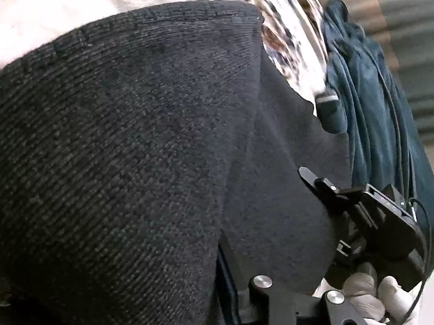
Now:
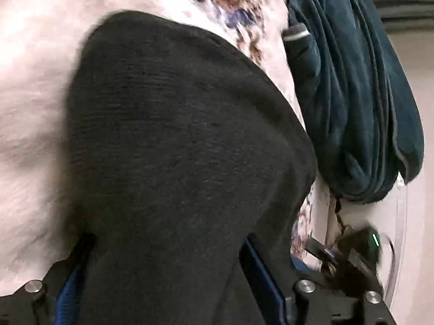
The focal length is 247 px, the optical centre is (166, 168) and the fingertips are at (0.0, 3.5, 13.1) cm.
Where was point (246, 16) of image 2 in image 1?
[282, 59]
